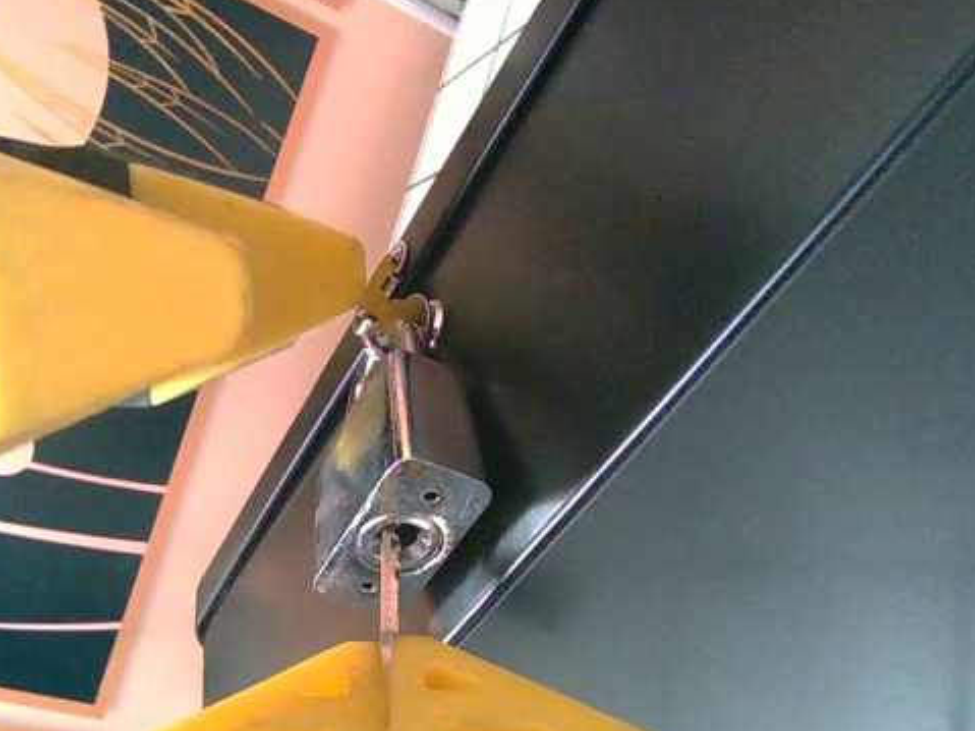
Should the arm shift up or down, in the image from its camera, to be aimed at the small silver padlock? In the wrist camera image, pointing straight at the small silver padlock requires the gripper to move up.
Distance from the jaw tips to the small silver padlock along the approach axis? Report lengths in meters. The approach depth from the fingertips to the small silver padlock is about 0.026 m.
